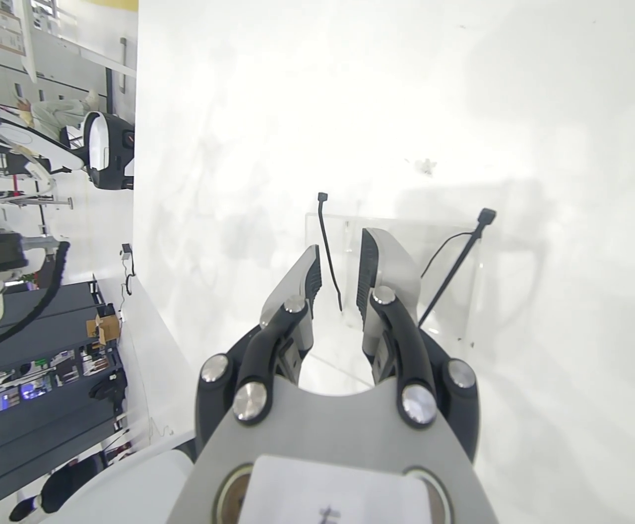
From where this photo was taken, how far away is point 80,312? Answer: 162.0 in
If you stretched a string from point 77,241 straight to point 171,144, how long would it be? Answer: 252.8 in
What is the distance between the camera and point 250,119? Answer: 8.6 in
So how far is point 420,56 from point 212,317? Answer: 13.6 in
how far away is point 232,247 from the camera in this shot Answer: 10.0 in
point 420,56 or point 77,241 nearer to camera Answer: Point 420,56
